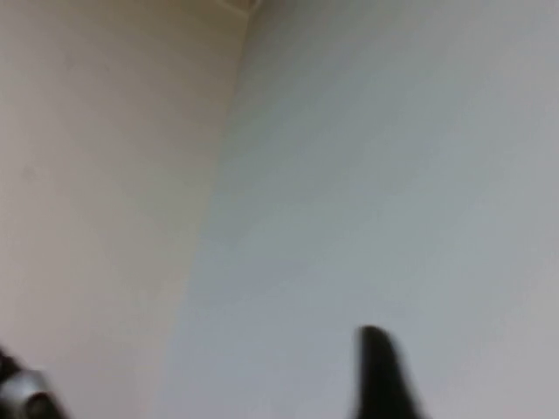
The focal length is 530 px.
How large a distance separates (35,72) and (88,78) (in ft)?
0.239

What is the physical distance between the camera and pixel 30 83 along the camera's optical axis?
75.8 centimetres

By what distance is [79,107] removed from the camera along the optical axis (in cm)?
78.6

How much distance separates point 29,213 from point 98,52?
27.2 centimetres

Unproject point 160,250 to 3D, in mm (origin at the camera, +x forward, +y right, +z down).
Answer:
(797, -177, 45)

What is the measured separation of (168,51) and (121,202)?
272 mm

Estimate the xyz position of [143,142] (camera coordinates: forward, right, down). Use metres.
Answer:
(0.822, -0.207, -0.121)

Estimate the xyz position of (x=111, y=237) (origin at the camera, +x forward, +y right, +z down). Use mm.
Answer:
(769, -241, 25)

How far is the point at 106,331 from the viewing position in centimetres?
73.8

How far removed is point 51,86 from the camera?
77.2 centimetres

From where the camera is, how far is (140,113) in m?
0.829

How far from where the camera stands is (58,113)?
0.769 metres

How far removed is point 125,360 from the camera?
74.1 cm

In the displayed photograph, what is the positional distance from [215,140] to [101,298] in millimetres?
312

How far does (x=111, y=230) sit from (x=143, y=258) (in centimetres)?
6.1

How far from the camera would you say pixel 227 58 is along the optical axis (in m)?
0.927

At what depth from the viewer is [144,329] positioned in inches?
30.02

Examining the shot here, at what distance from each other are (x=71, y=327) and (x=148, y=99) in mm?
365
